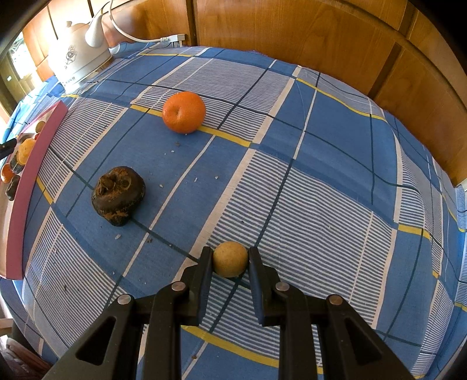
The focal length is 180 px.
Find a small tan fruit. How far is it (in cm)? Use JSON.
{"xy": [231, 255], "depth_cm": 10.8}
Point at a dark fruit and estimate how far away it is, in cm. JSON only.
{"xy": [119, 191], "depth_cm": 11.7}
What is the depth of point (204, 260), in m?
0.102
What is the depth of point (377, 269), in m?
0.116
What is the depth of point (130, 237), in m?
0.126
